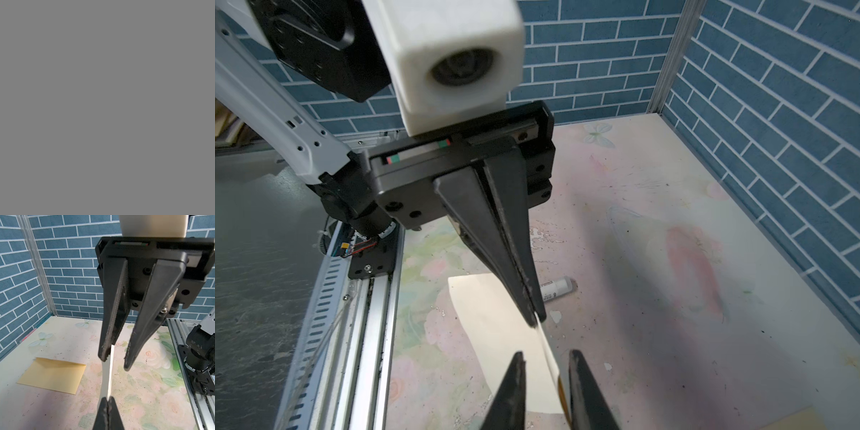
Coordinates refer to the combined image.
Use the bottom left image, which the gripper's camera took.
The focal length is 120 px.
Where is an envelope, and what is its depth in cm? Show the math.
Position in the image: (52, 376)
Endpoints: (48, 389), (54, 359)
Size in the image = sqrt((54 - 48)**2 + (389 - 359)**2) = 31 px
Physical size ~ 11.3 cm
Distance = focal length * physical size / size in the image = 120 * 11.3 / 31 = 43.7 cm
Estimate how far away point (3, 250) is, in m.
0.506
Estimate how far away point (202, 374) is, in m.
0.405
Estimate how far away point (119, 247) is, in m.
0.107
